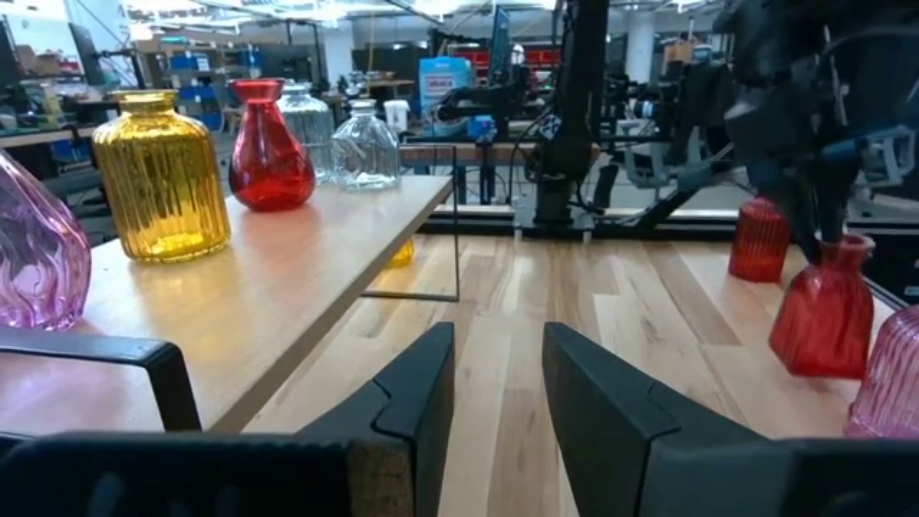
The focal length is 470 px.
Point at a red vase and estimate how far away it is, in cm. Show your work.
Location: (273, 177)
Opposite edges: (272, 79), (272, 210)
Size in pixels = 210 - 79 = 131 px
True size: about 10.3 cm
Depth = focal length * true size / size in pixels = 470 * 10.3 / 131 = 37.0 cm
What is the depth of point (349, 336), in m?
0.478
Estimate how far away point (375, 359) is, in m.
0.437
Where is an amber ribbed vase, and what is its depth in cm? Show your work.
Location: (151, 145)
Opposite edges: (138, 92), (186, 259)
Size in pixels = sqrt((186 - 138)^2 + (259 - 92)^2) = 174 px
True size: about 9.5 cm
Depth = focal length * true size / size in pixels = 470 * 9.5 / 174 = 25.7 cm
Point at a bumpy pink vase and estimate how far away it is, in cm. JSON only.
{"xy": [46, 256], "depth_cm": 18.6}
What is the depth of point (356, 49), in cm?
442.5
